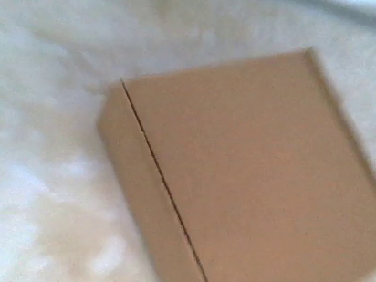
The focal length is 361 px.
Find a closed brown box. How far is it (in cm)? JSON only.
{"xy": [261, 197], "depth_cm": 19.8}
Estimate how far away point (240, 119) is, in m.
0.206
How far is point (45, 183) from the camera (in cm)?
20.7
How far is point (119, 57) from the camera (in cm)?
24.7
